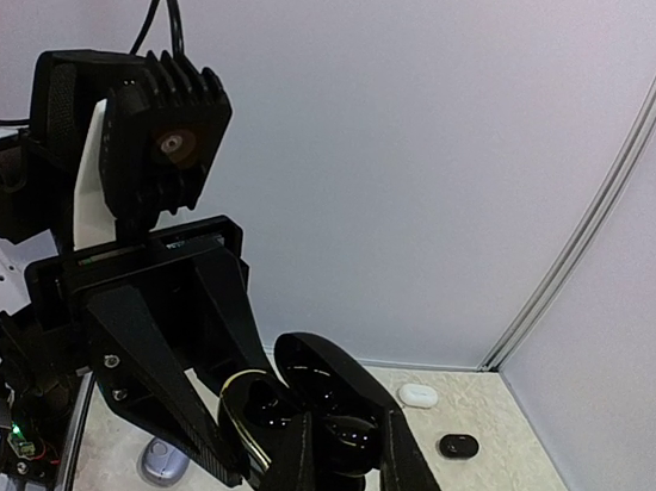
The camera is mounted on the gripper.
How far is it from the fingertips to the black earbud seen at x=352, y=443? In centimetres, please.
0.5 cm.

